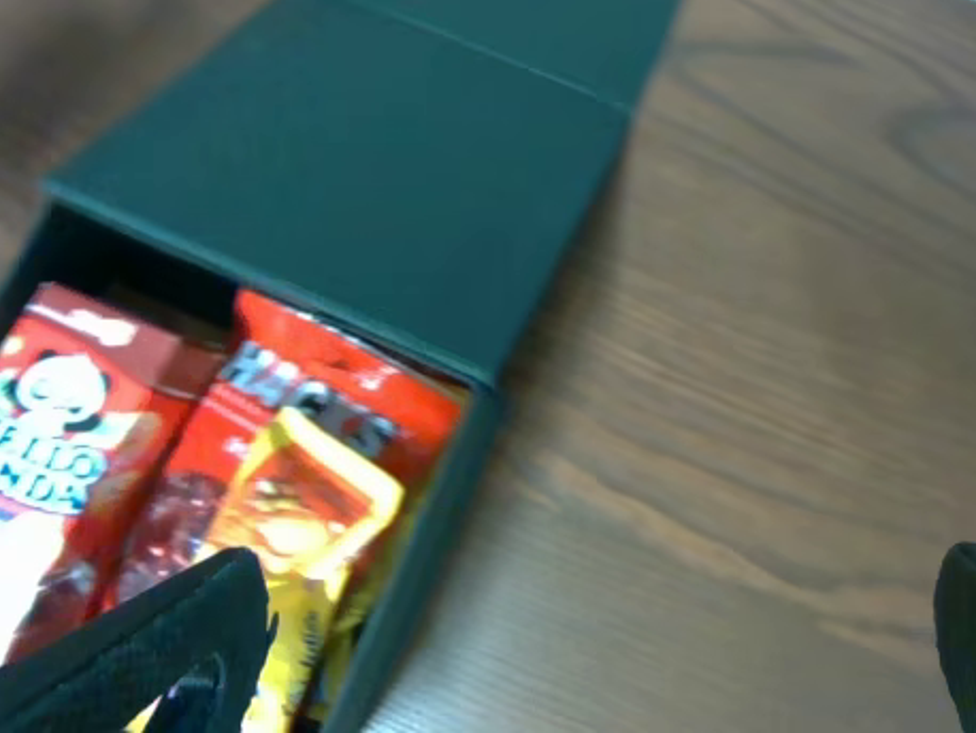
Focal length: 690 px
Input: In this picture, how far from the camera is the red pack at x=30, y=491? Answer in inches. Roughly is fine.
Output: 10 in
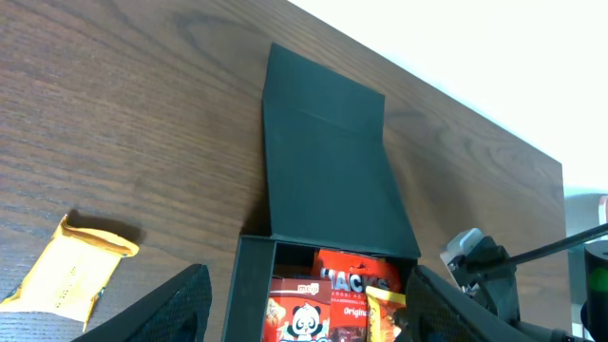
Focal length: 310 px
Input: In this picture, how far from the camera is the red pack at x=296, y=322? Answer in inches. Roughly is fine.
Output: 11 in
